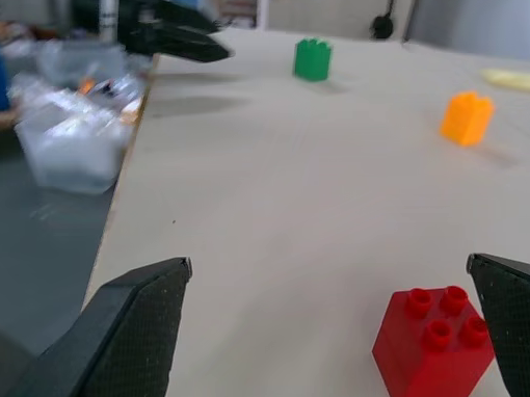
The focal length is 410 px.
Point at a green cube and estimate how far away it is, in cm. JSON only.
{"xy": [313, 51], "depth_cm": 46.7}
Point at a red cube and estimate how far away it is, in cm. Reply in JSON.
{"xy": [433, 352], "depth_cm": 14.1}
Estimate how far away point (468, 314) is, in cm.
15.8
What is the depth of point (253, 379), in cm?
16.3
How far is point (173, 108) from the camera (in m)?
0.355
